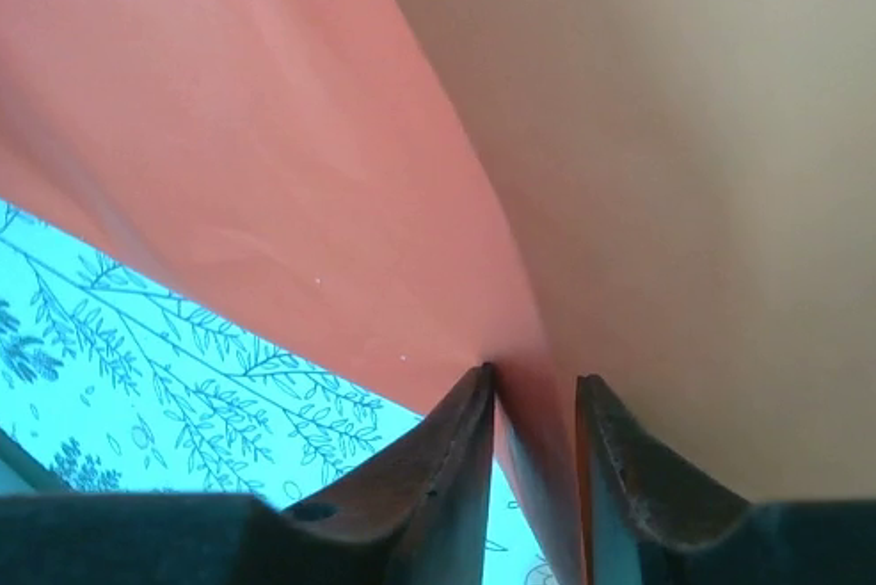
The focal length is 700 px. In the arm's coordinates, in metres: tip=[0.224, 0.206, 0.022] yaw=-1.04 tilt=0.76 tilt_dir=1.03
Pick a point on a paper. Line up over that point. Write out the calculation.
Paper: at (237, 105)
Going straight down, the gripper lands at: (552, 373)
Error right in the picture ≈ -0.082 m
Error up in the picture ≈ 0.060 m
Picture right, in the arm's axes = (cos(yaw), sin(yaw)) = (cos(-1.04), sin(-1.04)) = (0.506, -0.862)
Picture up, in the arm's axes = (-sin(yaw), cos(yaw)) = (0.862, 0.506)
Move = error right × picture right + error up × picture up = -0.082 × (0.506, -0.862) + 0.060 × (0.862, 0.506) = (0.010, 0.101) m
New position = tip + move = (0.224, 0.206) + (0.010, 0.101) = (0.234, 0.307) m
Length of the move = √(0.010² + 0.101²) = 0.101 m
Lined up to begin with (within 0.02 m)? 0.101 ≥ 0.02, so no
